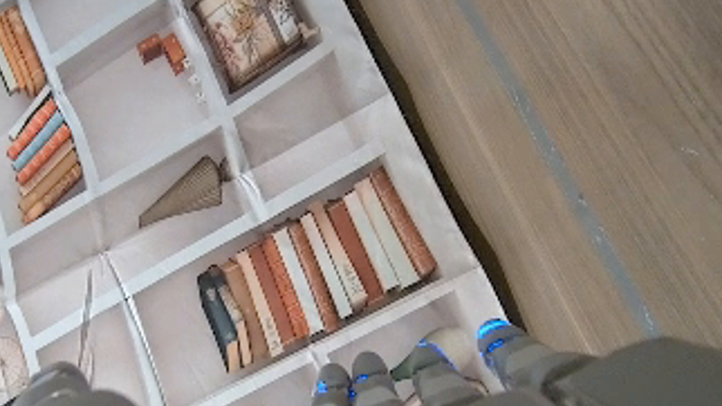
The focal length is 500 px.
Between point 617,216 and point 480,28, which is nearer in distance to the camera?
point 617,216

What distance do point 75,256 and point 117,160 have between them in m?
0.134

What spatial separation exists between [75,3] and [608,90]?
68.7 centimetres

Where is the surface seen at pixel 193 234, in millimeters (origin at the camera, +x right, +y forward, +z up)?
(-205, 587, -33)

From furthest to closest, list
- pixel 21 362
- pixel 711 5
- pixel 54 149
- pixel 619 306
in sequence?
1. pixel 54 149
2. pixel 21 362
3. pixel 619 306
4. pixel 711 5

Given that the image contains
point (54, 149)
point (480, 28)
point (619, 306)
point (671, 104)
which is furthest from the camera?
point (54, 149)

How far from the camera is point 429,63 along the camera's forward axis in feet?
1.707

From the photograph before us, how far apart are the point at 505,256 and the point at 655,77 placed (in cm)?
27.8

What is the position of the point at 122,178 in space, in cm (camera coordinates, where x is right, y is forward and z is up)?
(-32.0, 63.1, 3.4)

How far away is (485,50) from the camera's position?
15.75 inches

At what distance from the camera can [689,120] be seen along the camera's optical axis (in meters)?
0.244

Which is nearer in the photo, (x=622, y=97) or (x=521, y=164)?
(x=622, y=97)

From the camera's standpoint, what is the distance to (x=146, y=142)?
64.7 cm

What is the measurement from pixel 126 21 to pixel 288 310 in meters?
0.434

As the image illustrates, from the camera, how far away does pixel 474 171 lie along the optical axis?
51.1 cm

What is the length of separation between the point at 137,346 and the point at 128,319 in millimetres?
34

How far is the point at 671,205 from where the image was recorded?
0.894 ft

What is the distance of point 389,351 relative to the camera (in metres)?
0.528

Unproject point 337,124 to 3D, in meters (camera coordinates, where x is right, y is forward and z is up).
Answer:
(-0.033, 0.606, 0.080)

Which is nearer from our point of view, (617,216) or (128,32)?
(617,216)

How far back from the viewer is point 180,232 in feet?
1.930

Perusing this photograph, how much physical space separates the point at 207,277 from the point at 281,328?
4.39 inches

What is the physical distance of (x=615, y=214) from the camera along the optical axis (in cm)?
31.7
